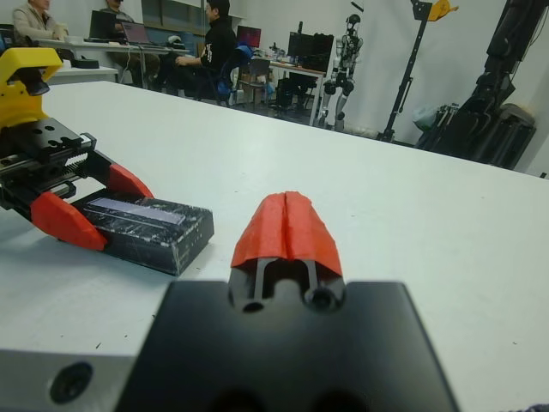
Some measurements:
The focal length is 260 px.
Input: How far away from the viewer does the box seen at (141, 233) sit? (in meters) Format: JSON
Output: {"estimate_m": 0.188}
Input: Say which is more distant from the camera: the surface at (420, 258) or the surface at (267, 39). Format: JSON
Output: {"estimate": "surface at (267, 39)"}
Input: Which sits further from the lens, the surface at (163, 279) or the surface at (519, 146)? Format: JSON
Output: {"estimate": "surface at (519, 146)"}
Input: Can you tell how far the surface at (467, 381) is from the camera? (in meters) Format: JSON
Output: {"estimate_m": 0.157}
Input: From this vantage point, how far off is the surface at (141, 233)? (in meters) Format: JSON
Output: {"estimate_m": 0.188}
